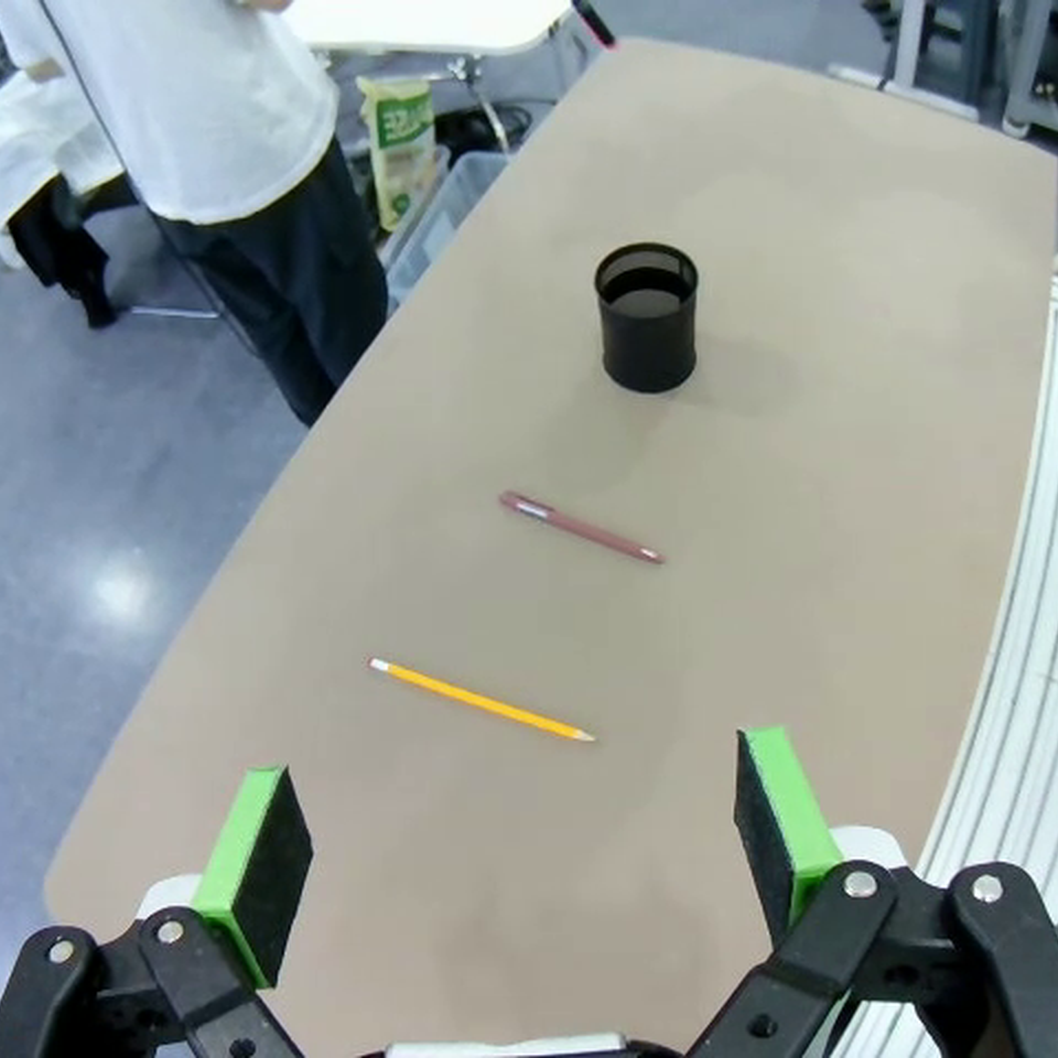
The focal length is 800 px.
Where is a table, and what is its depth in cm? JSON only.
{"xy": [836, 552], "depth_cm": 58.4}
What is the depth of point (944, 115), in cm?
77.6
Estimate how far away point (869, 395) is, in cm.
63.6
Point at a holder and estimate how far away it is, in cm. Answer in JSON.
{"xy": [651, 318], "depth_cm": 58.5}
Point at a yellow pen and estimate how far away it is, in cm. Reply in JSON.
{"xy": [479, 699], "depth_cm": 58.1}
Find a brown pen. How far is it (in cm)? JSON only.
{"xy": [578, 530], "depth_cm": 62.8}
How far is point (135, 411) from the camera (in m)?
2.091
